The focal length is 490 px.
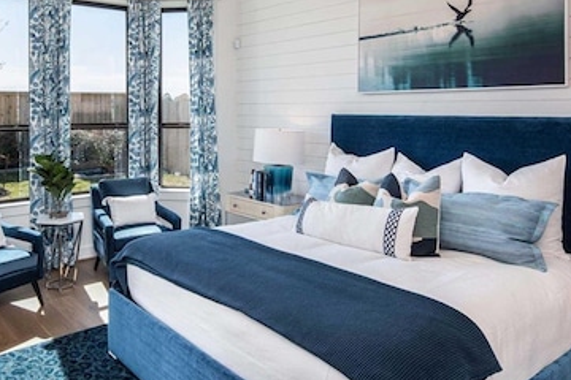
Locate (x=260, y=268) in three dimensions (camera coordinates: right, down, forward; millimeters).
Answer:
(-134, 380, 2479)

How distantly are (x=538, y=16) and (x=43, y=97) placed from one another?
4103 millimetres

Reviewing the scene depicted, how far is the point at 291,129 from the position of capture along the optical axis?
5.00 m

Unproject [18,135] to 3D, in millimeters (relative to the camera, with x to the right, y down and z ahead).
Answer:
(-2667, -539, 4564)

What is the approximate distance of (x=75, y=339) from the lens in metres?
3.35

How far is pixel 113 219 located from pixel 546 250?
11.1ft

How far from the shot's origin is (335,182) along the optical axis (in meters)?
3.82

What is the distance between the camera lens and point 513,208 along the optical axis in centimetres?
295

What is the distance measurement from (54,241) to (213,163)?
6.02 feet

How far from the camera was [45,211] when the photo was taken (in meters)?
4.53

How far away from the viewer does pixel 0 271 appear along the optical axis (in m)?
3.45

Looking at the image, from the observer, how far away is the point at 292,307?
2069mm

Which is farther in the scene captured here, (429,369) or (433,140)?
(433,140)

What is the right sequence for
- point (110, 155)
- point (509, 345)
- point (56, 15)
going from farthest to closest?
point (110, 155)
point (56, 15)
point (509, 345)

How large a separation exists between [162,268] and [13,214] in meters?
2.71

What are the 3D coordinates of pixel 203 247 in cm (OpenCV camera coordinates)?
(-48, 32, 281)

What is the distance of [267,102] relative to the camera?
5.25 m

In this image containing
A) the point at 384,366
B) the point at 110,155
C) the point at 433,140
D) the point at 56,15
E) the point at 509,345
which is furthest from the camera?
the point at 110,155

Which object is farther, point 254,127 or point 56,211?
point 254,127

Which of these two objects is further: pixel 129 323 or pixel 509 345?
pixel 129 323

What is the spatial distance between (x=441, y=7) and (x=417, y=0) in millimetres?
207

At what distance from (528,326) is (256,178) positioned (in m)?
2.91

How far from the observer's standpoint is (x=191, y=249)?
2786 mm
